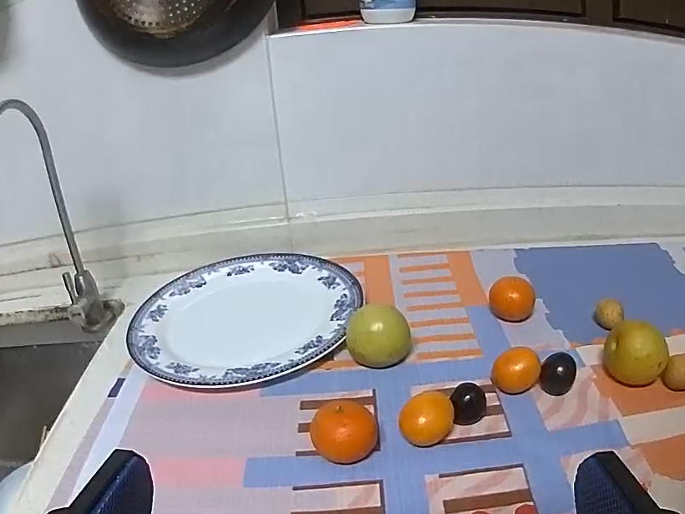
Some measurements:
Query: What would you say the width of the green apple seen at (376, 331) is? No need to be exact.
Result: about 5 centimetres
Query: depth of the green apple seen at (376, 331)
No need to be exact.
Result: about 38 centimetres
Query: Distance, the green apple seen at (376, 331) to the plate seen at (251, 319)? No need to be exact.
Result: about 14 centimetres
